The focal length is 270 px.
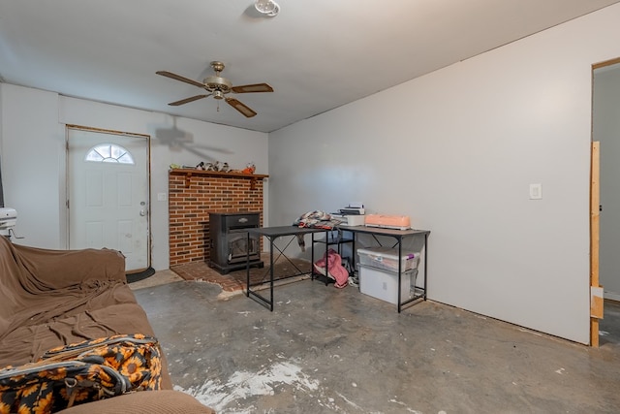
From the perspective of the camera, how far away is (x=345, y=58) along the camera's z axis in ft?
8.46

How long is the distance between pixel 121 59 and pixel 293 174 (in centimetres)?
278

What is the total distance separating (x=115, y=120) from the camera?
148 inches

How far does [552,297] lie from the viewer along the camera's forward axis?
7.00 feet

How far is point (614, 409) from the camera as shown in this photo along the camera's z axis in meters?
1.40

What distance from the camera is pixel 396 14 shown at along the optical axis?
1962 mm

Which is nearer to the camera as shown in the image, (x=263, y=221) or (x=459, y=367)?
(x=459, y=367)

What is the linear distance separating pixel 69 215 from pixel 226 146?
2.40 meters

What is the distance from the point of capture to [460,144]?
2627mm

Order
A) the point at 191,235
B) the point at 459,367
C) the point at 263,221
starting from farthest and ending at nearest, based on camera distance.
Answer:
the point at 263,221
the point at 191,235
the point at 459,367

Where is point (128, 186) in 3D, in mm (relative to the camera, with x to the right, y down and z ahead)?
(-2614, -293, 3914)

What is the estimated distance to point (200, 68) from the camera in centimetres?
274

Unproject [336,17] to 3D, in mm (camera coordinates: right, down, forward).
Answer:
(196, -1392, 2004)

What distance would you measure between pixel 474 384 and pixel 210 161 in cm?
448

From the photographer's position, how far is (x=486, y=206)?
246 cm

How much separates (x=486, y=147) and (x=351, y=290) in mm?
2042

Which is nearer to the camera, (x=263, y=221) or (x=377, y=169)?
(x=377, y=169)

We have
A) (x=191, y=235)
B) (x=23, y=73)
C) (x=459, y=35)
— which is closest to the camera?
(x=459, y=35)

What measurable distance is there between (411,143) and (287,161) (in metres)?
2.42

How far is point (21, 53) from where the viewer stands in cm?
245

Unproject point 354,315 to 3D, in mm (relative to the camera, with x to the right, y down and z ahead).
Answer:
(410, 1010, 2531)

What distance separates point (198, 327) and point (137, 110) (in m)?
3.30
